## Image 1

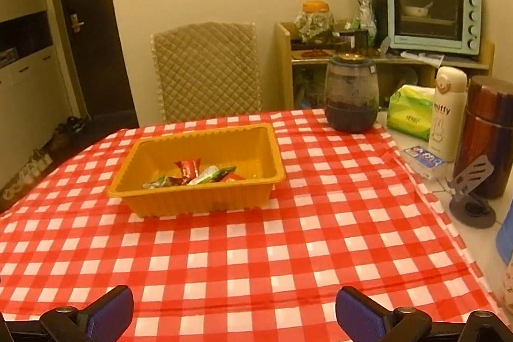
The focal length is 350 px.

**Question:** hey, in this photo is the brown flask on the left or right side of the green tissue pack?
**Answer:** right

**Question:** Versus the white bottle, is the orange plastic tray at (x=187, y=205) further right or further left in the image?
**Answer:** left

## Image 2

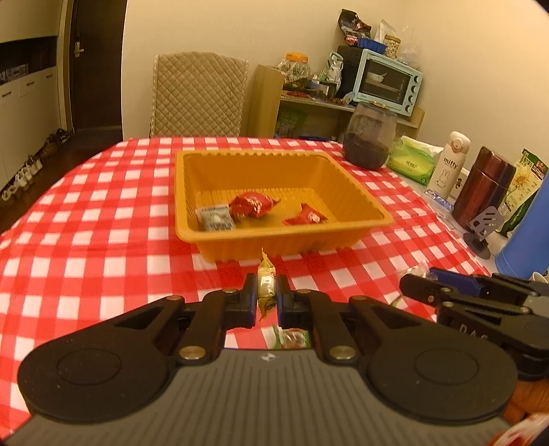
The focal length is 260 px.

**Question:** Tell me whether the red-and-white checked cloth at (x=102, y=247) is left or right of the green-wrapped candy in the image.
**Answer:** left

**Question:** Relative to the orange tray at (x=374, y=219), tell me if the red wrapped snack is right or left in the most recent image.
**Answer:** left

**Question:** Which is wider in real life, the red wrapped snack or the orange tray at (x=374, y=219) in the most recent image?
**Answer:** the orange tray

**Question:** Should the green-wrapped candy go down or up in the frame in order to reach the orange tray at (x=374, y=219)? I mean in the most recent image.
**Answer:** up

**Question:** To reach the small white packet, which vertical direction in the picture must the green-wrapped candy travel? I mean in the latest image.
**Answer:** up

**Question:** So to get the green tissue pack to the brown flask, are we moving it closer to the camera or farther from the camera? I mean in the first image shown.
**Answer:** closer

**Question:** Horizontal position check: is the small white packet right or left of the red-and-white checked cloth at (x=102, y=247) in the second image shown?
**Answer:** right

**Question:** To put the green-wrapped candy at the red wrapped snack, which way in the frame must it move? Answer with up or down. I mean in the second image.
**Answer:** up

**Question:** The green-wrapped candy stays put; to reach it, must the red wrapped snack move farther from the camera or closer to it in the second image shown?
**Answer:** closer

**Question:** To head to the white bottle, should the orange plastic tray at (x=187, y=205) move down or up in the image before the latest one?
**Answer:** up

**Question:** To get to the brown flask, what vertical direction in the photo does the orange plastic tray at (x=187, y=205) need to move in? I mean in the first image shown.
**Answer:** up

